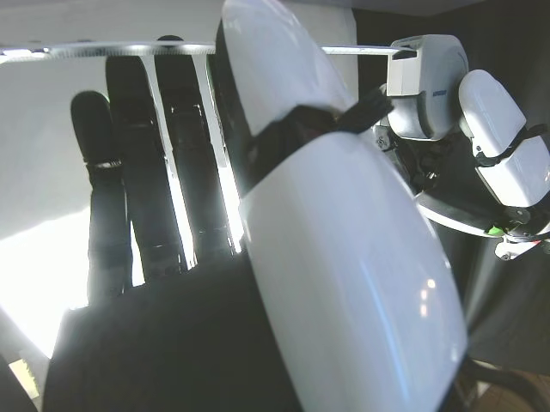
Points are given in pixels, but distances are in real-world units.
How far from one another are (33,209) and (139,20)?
28.8cm

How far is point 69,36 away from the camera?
31.4 centimetres

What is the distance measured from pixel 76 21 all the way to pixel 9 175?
0.678 ft

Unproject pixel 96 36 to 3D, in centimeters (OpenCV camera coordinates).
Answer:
(-22.9, -23.5, 33.1)

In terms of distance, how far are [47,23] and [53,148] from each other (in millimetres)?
145

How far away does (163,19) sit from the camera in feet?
1.21

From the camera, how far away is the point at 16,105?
0.30 metres

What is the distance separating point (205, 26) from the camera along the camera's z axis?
40.6 centimetres

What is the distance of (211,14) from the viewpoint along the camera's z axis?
406 millimetres

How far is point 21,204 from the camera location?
33.4 cm

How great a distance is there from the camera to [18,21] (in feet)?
0.93

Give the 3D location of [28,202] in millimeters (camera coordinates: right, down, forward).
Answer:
(-321, -24, 338)

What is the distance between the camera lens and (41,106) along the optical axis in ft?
1.05

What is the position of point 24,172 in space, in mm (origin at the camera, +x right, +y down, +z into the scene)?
(-319, -62, 329)

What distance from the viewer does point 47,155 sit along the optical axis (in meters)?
0.34
